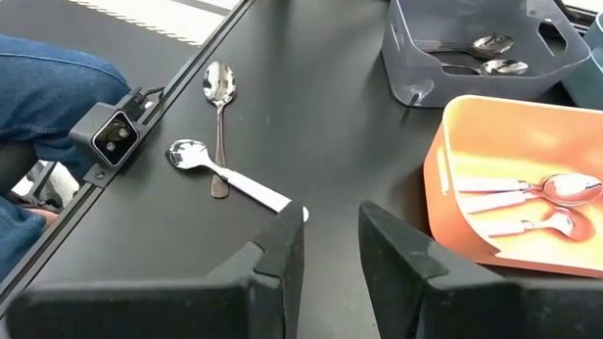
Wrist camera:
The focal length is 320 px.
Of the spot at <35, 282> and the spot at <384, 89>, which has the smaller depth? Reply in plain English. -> The spot at <35, 282>.
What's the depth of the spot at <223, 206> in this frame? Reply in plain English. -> Roughly 0.308 meters from the viewpoint.
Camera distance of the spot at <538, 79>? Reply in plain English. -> 0.347 meters, roughly.
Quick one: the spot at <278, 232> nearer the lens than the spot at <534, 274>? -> Yes.
